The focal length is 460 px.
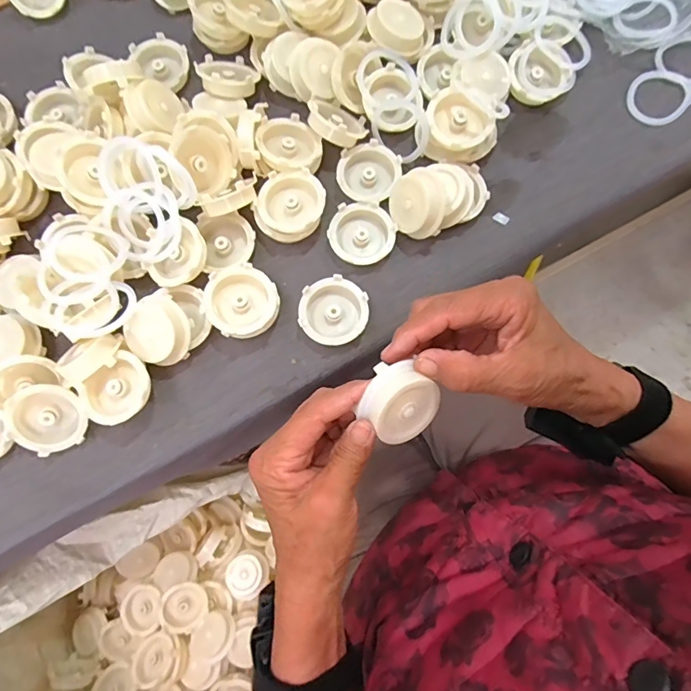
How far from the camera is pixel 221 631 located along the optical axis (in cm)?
58.0

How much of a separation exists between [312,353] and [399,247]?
0.13 metres

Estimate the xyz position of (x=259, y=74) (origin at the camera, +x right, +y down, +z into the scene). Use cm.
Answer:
(-8.3, -26.2, 44.7)

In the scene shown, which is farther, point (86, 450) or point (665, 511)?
point (86, 450)

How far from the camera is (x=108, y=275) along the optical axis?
0.38 m

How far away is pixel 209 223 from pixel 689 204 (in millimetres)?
1310

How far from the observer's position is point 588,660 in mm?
191

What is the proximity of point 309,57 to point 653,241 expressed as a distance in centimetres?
112.7

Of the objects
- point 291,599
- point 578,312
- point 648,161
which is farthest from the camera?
point 578,312

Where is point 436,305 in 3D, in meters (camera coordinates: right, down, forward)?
(0.055, -0.024, 0.279)

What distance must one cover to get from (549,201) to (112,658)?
0.75m

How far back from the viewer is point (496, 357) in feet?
0.90

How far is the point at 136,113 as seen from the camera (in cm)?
39.2

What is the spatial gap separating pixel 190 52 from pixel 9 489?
44.2 cm

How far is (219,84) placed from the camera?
0.42m

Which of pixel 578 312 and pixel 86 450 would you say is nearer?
pixel 86 450

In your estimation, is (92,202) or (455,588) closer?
(455,588)

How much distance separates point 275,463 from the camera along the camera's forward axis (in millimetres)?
271

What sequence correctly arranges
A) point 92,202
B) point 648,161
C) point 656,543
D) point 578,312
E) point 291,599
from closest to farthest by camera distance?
1. point 656,543
2. point 291,599
3. point 92,202
4. point 648,161
5. point 578,312

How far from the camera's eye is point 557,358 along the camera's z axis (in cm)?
27.8

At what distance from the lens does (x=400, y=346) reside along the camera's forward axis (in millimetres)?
283

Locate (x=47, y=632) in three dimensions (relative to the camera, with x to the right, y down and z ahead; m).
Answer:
(-0.378, 0.365, 0.588)

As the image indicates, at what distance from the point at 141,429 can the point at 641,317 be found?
3.888ft
